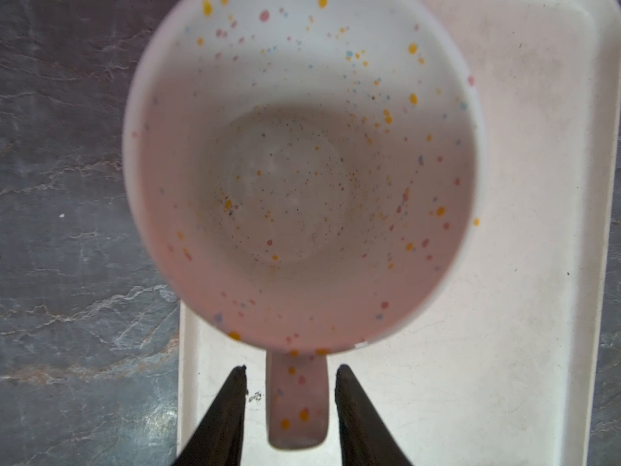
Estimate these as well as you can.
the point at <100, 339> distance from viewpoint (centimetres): 14.2
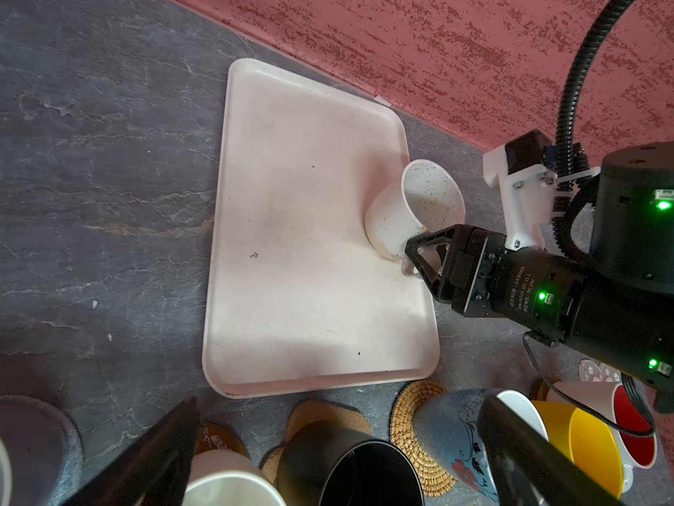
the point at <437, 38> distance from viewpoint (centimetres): 41.4
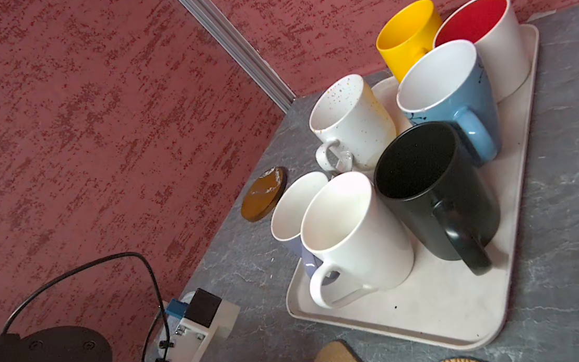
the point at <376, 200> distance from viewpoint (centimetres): 29.4
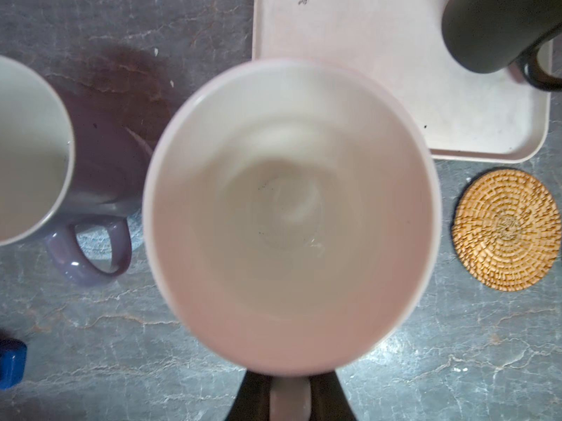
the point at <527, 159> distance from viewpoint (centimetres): 22.1
